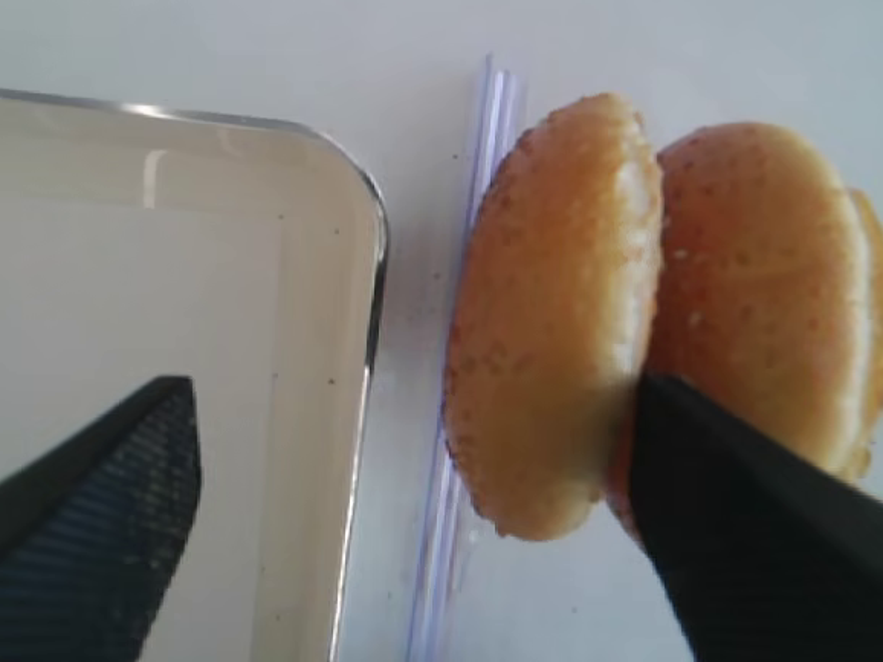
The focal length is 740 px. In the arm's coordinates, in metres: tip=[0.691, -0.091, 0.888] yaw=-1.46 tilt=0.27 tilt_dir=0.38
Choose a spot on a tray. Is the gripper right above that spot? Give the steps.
Tray: at (361, 386)
Spot straight below the gripper: (435, 321)
Offset right in the picture: about -0.021 m
Offset up in the picture: about -0.019 m
Picture right, in the arm's axes = (cos(yaw), sin(yaw)) = (cos(-1.46), sin(-1.46)) = (0.111, -0.994)
Picture up, in the arm's axes = (-sin(yaw), cos(yaw)) = (0.994, 0.111)
Move = offset right * picture right + offset up * picture up = -0.021 * (0.111, -0.994) + (-0.019) * (0.994, 0.111) = (-0.021, 0.019) m
Goal = tip + move = (0.691, -0.091) + (-0.021, 0.019) = (0.670, -0.072) m
Distance to move = sqrt((-0.021)^2 + 0.019^2) = 0.028 m
Lined up (within 0.02 m)? 0.028 >= 0.02, so no
